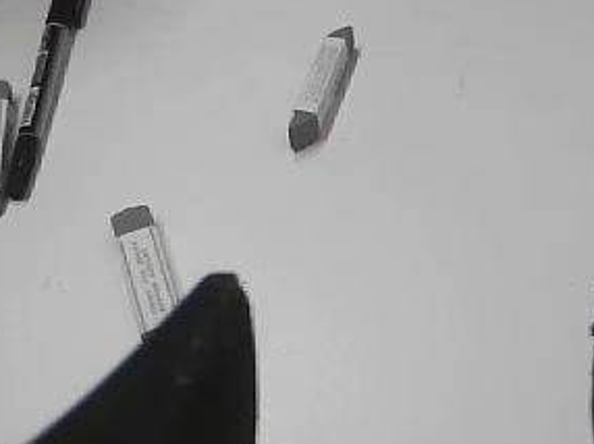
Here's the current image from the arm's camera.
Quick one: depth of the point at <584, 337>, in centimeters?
about 35.2 centimeters
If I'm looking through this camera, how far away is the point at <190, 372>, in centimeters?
about 9.7 centimeters
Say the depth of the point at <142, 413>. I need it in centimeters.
about 9.0 centimeters
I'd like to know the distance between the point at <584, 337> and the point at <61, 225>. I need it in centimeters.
about 20.0 centimeters
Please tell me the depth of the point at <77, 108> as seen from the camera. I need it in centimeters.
about 43.7 centimeters
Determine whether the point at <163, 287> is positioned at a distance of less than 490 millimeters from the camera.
yes
